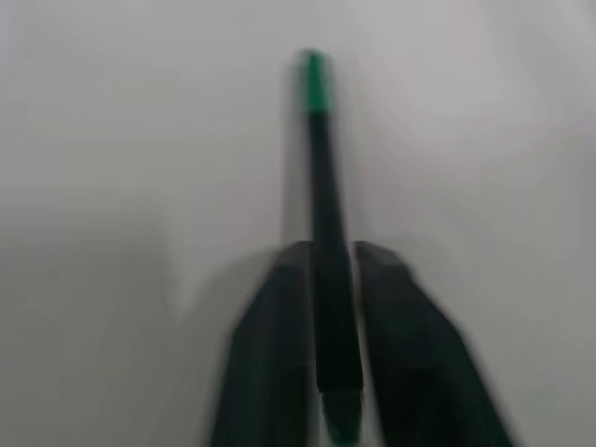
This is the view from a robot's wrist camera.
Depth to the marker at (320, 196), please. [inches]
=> About 4.0in
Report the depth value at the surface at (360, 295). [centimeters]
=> About 7.8cm
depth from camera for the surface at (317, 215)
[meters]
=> About 0.099m
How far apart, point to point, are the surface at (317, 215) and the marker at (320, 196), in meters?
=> About 0.006m
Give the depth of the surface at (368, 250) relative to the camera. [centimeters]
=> About 8.7cm
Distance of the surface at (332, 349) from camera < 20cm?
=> Yes
